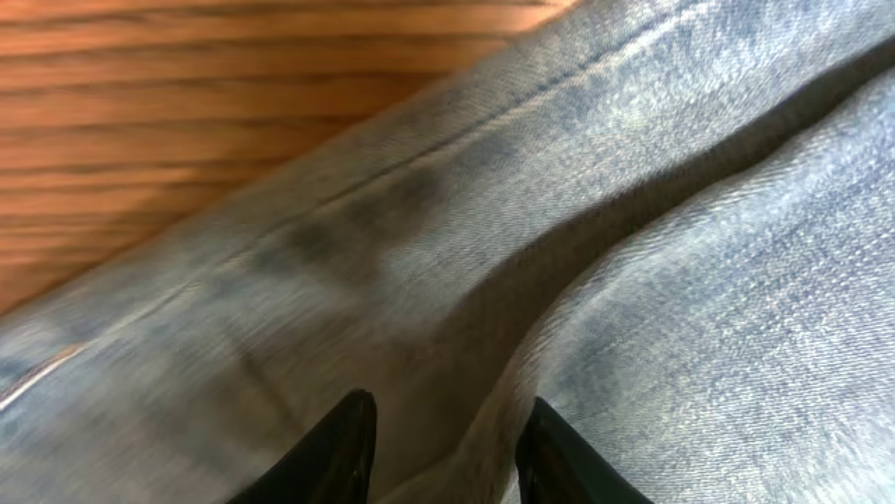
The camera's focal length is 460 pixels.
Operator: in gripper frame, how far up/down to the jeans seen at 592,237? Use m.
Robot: up: 0.028 metres
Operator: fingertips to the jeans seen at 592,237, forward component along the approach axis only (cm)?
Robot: 2.8 centimetres
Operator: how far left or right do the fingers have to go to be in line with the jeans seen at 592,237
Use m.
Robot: right: 0.035 metres
